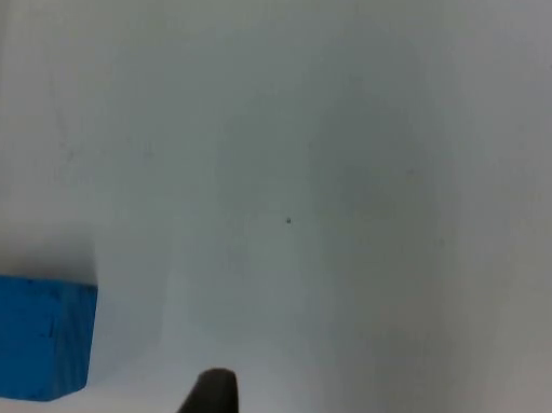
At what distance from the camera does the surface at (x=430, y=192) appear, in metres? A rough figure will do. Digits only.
0.32
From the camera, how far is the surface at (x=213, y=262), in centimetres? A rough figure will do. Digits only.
32
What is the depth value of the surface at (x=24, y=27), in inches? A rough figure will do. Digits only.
13
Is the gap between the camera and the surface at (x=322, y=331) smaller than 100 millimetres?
No.
